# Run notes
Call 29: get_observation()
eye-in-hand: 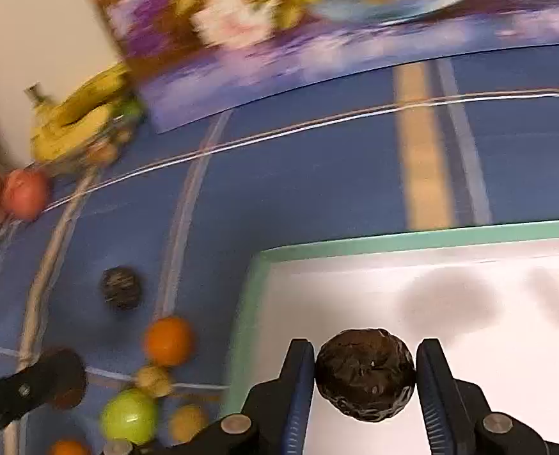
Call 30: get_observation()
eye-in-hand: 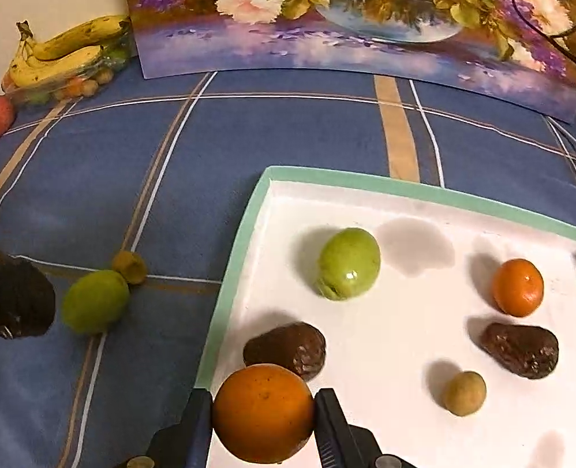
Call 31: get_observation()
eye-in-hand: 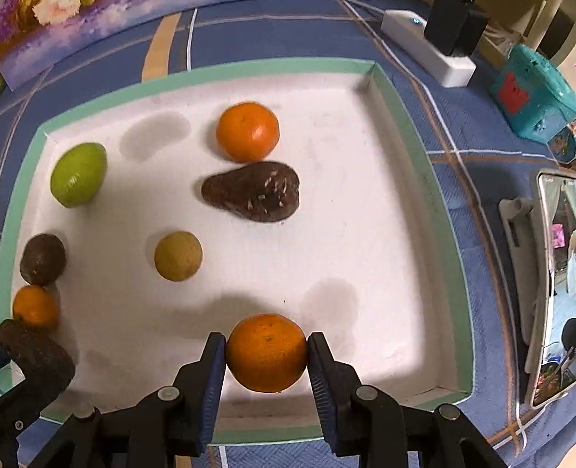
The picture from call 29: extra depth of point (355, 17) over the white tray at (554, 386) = 174 mm
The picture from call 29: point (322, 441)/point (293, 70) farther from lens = point (293, 70)
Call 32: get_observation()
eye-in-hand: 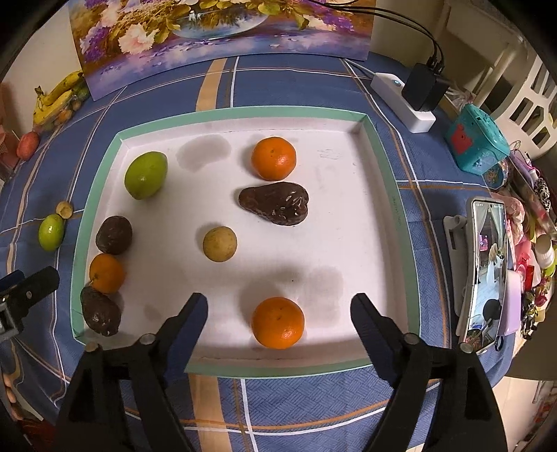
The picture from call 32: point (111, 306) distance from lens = 127 mm
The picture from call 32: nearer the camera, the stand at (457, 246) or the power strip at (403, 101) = the stand
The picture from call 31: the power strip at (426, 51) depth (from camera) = 222 mm
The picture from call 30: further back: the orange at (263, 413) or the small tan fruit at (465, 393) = the small tan fruit
